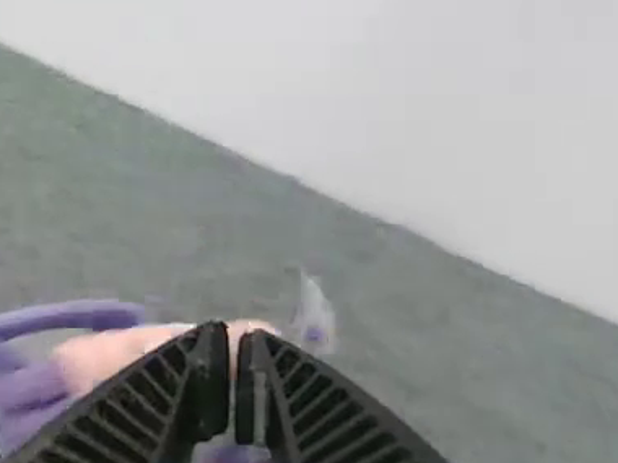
The distance from the camera to the spot at x=334, y=200 is 544 mm.
The distance from the camera to the spot at x=433, y=301 is 504 mm.
The distance from the camera to the spot at x=413, y=93 is 497 mm.
The distance from the camera to the spot at x=221, y=96 is 521 mm.
The distance from the camera to the spot at x=179, y=85 is 521 mm.
The distance from the camera to the spot at x=166, y=199 is 471 mm.
